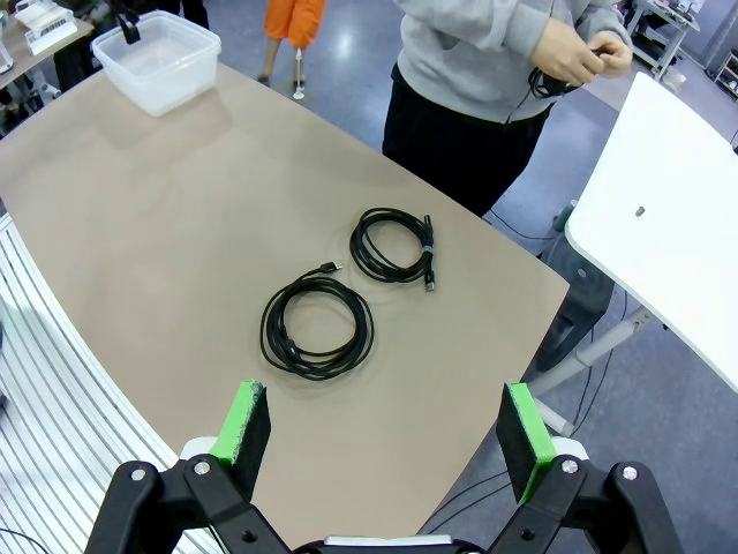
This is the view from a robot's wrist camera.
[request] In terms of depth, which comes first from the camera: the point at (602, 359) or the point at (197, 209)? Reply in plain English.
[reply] Between the point at (602, 359) and the point at (197, 209), the one more in the foreground is the point at (197, 209).
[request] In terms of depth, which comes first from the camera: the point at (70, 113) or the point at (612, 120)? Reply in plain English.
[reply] Between the point at (70, 113) and the point at (612, 120), the one more in the foreground is the point at (70, 113).
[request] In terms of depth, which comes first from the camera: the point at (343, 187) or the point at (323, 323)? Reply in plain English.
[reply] Between the point at (343, 187) and the point at (323, 323), the one more in the foreground is the point at (323, 323).
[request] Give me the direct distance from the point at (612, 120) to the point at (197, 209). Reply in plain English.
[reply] The Euclidean distance from the point at (612, 120) to the point at (197, 209) measures 121.5 inches.
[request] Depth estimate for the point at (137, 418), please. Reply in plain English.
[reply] From the lens, the point at (137, 418) is about 18.7 inches away.
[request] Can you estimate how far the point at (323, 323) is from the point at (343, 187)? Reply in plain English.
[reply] The 3D distance between the point at (343, 187) and the point at (323, 323) comes to 10.1 inches.
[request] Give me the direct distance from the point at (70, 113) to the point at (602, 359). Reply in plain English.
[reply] The point at (70, 113) and the point at (602, 359) sit about 81.0 inches from each other.
